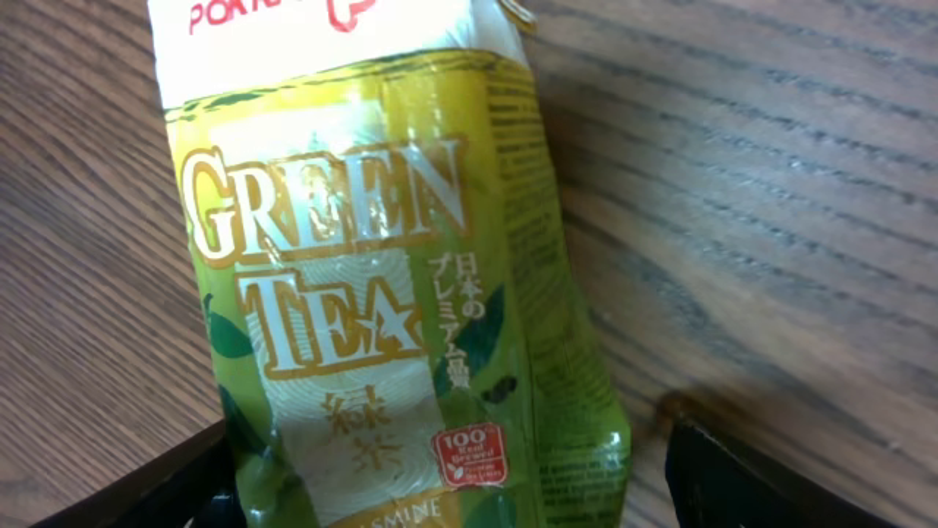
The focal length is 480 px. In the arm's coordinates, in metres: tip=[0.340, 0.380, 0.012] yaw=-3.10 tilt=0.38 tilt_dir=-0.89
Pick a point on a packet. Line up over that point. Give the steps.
Packet: at (421, 405)
Spot straight below the gripper: (463, 436)
Gap right in the picture ≈ 0.000 m
Gap up in the picture ≈ 0.017 m
Picture right, in the arm's axes = (cos(yaw), sin(yaw)) = (cos(-3.10), sin(-3.10)) = (-0.999, -0.042)
Picture up, in the arm's axes = (-sin(yaw), cos(yaw)) = (0.042, -0.999)
Move = gap right × picture right + gap up × picture up = 0.000 × (-0.999, -0.042) + 0.017 × (0.042, -0.999) = (0.001, -0.017) m
Target = tip + move = (0.340, 0.380) + (0.001, -0.017) = (0.341, 0.363) m
Distance to move = √(0.001² + (-0.017)²) = 0.017 m
Lined up to begin with (within 0.02 m)? 0.017 < 0.02, so yes
